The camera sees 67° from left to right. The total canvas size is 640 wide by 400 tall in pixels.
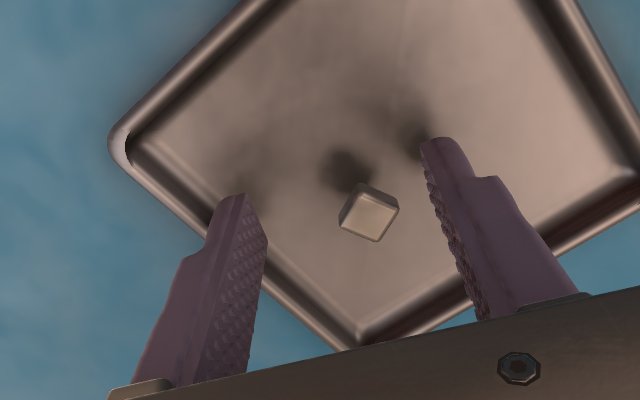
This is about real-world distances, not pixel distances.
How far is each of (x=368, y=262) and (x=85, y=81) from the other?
11.3cm

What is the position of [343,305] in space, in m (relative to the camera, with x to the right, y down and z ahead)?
(0.009, 0.042, 0.192)

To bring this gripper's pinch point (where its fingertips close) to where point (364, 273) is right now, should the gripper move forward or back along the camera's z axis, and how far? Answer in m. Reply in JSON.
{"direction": "forward", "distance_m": 0.031}

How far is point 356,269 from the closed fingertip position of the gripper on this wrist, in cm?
4.2

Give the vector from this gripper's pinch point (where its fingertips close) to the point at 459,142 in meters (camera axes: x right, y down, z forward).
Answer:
(0.039, -0.017, 0.005)

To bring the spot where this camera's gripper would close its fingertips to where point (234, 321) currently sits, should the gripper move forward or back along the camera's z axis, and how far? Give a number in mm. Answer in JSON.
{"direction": "back", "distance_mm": 38}

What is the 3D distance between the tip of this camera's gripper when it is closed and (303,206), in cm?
2.1

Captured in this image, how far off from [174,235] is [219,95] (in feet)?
0.19

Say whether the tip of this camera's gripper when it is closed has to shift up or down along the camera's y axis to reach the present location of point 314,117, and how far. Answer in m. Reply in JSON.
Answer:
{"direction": "up", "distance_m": 0.024}

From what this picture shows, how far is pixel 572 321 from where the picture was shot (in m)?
0.06

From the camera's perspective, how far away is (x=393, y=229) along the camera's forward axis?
0.571 ft

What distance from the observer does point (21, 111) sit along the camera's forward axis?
0.502 ft

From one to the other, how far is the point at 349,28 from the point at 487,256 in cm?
8.0

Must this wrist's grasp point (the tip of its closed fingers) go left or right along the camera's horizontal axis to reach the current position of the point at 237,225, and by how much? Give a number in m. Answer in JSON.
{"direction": "left", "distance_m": 0.029}

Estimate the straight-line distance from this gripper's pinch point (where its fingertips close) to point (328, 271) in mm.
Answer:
42

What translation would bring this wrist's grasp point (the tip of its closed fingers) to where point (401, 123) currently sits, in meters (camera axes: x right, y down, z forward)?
(0.020, -0.023, 0.002)

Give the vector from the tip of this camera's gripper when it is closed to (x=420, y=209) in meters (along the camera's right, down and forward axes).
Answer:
(0.029, 0.005, 0.017)

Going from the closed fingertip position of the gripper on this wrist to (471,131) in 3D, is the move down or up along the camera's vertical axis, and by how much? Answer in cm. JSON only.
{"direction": "up", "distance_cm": 2.0}

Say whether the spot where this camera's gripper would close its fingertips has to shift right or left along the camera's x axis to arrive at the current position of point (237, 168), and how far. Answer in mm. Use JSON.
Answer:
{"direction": "left", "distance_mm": 34}

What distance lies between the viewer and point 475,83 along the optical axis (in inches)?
5.82
